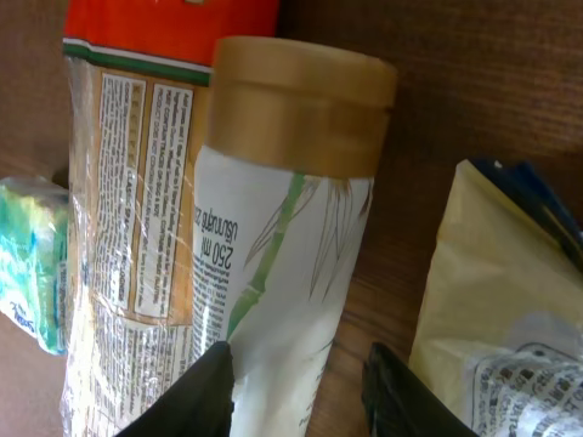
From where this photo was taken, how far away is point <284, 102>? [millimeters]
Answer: Approx. 80 millimeters
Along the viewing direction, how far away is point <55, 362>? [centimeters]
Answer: Approx. 24.0 centimeters
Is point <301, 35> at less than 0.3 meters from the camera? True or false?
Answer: True
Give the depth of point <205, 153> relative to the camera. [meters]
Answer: Approx. 0.093 meters
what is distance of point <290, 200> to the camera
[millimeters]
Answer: Approx. 86 millimeters
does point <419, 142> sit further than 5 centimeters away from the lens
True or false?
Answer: True
